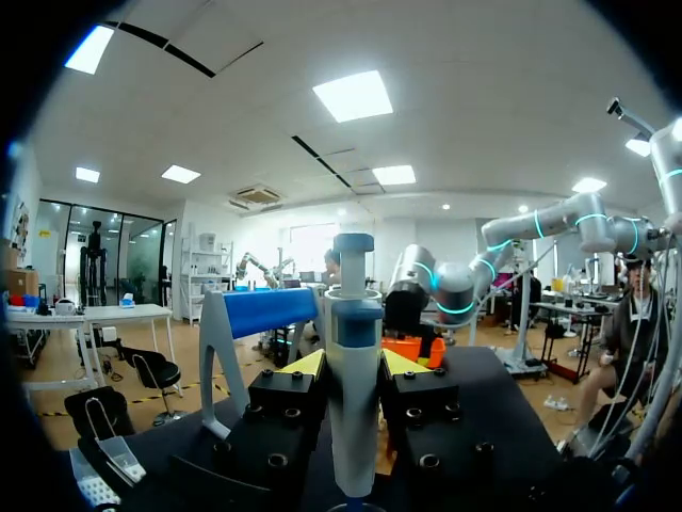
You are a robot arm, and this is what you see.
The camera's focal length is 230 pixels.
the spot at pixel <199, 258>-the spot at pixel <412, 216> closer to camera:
spot at pixel <199, 258>
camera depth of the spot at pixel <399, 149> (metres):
2.59
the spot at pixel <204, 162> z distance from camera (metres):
2.51
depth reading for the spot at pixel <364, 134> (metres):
2.29
